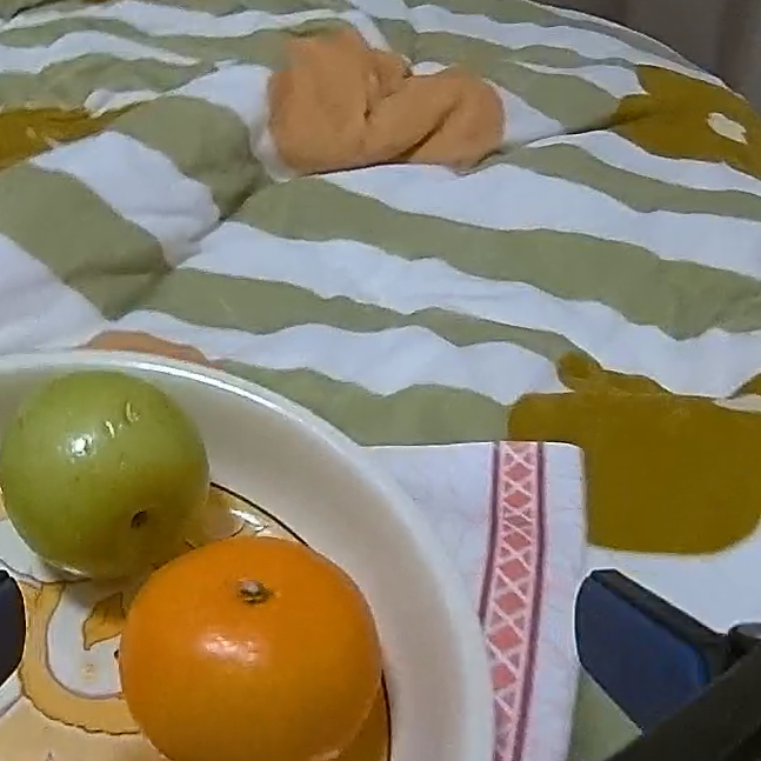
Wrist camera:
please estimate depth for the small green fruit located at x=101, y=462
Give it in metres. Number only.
0.208
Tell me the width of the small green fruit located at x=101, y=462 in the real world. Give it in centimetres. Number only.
5.3
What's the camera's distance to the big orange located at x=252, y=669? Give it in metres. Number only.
0.173
